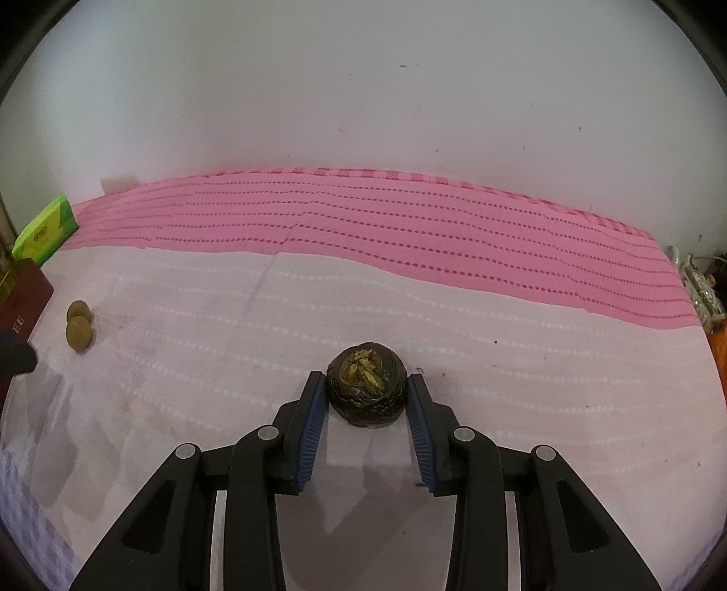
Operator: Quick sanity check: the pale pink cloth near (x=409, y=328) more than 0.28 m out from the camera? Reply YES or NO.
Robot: NO.
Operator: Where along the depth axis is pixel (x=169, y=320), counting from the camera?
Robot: ~0.149 m.
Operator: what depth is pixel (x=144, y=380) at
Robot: ~0.121 m.
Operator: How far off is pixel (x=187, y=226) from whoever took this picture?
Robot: ~0.217 m.
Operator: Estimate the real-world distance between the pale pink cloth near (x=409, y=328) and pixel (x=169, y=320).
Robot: ~0.150 m.
